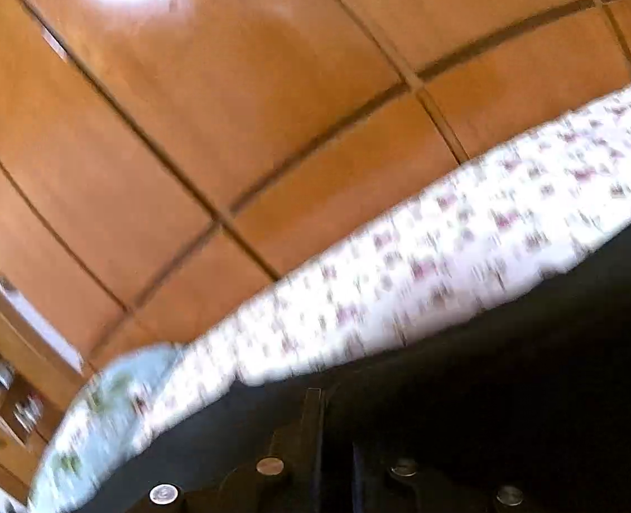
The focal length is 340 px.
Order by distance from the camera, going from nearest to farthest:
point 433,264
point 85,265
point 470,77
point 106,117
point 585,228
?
1. point 585,228
2. point 433,264
3. point 470,77
4. point 106,117
5. point 85,265

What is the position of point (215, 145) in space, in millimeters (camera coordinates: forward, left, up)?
(543, 169, 190)

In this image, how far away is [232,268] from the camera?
0.660m

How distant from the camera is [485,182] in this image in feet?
1.272

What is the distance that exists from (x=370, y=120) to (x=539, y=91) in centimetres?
28.2

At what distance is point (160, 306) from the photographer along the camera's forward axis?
73.7 cm

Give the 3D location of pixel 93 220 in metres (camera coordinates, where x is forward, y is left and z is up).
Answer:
(0.644, 0.490, 0.096)

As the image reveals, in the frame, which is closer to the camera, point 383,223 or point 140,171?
point 383,223

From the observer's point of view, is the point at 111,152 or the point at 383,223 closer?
the point at 383,223

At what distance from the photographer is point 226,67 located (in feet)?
1.551

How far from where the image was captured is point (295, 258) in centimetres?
62.9

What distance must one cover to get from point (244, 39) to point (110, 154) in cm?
33.5

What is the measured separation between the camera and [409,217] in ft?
1.506

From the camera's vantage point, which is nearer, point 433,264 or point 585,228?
point 585,228

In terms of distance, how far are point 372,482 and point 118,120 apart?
26.64 inches

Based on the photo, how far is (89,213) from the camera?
0.636 metres

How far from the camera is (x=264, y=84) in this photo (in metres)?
0.483

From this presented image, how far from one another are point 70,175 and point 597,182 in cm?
87.7

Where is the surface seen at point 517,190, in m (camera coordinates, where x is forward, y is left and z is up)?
(0.324, -0.217, 0.080)

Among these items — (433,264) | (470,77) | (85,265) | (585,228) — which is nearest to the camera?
(585,228)

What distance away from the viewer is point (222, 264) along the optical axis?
2.160 ft

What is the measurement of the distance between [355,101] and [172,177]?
34.4 cm

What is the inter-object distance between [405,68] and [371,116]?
9.4cm
